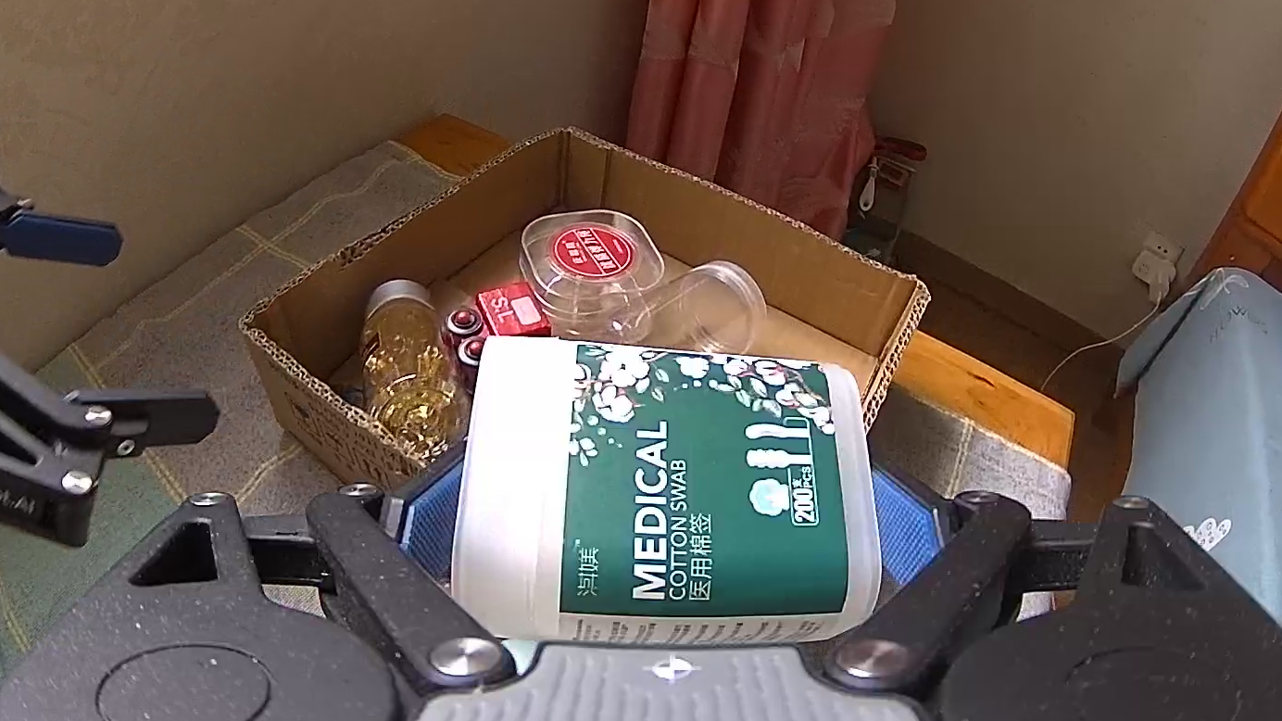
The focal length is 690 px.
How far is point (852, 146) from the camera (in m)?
1.12
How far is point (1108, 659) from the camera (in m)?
0.05
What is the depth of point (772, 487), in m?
0.12
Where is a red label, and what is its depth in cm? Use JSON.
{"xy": [594, 253], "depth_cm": 37.3}
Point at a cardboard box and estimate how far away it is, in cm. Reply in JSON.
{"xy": [841, 308], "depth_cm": 40.5}
